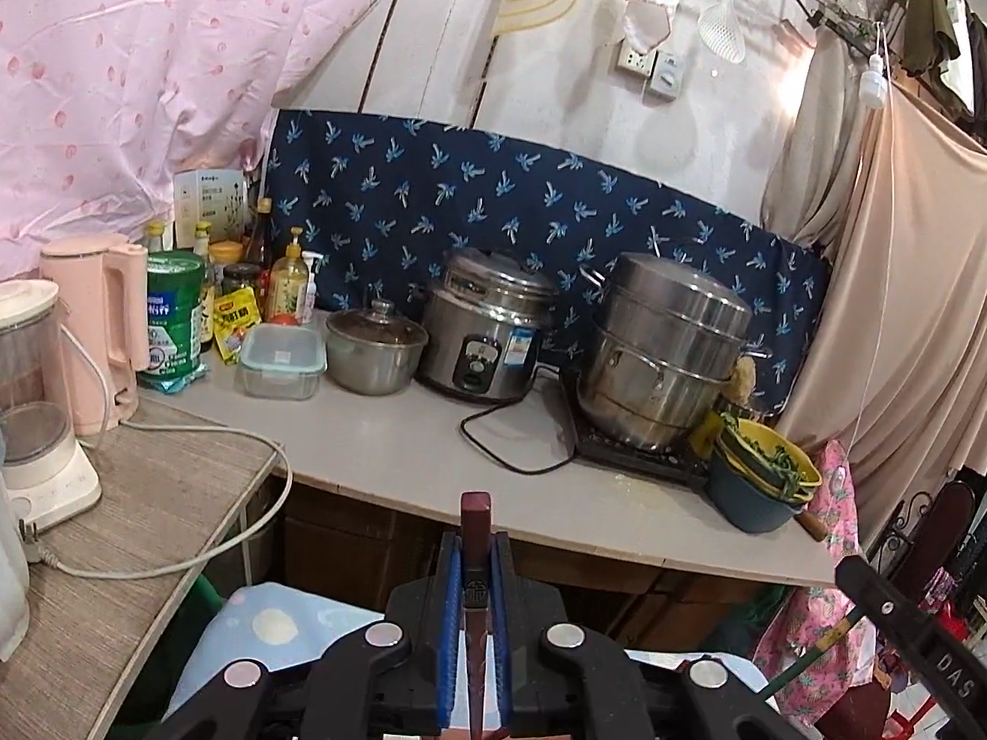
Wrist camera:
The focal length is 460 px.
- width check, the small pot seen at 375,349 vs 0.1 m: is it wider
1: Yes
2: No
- 1
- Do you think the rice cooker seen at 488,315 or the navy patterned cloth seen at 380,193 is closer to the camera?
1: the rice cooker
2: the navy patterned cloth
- 1
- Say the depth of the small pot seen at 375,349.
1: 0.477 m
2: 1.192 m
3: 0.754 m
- 3
